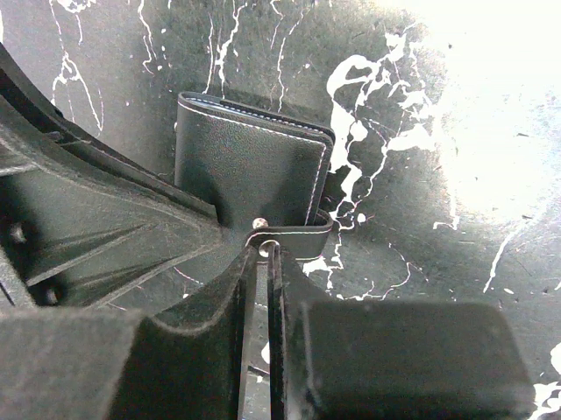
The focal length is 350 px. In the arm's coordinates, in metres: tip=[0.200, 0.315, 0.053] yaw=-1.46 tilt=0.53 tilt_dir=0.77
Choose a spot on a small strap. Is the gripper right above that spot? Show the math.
Small strap: at (304, 241)
Where the gripper would land: (265, 247)
Offset right in the picture ≈ 0.015 m
Offset up in the picture ≈ 0.000 m
Picture right, in the arm's axes = (cos(yaw), sin(yaw)) = (cos(-1.46), sin(-1.46)) = (0.111, -0.994)
Picture up, in the arm's axes = (-sin(yaw), cos(yaw)) = (0.994, 0.111)
Move = offset right * picture right + offset up * picture up = 0.015 * (0.111, -0.994) + 0.000 * (0.994, 0.111) = (0.002, -0.015) m
Target = tip + move = (0.200, 0.315) + (0.002, -0.015) = (0.202, 0.300) m
Distance to move = sqrt(0.002^2 + (-0.015)^2) = 0.015 m
Lined up (within 0.02 m)? 0.015 < 0.02, so yes
